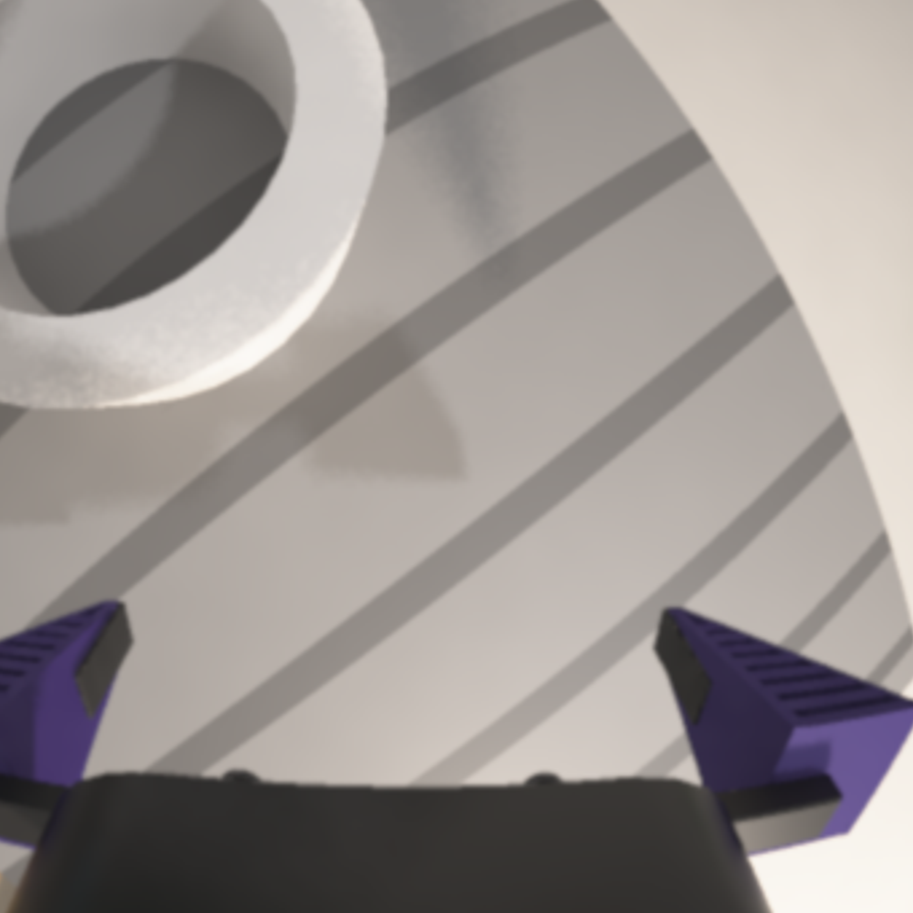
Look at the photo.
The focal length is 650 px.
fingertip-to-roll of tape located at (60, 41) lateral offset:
76 mm left
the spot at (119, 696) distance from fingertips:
87 mm
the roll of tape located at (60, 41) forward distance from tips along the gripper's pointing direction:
41 mm
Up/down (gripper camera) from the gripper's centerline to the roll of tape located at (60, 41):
up
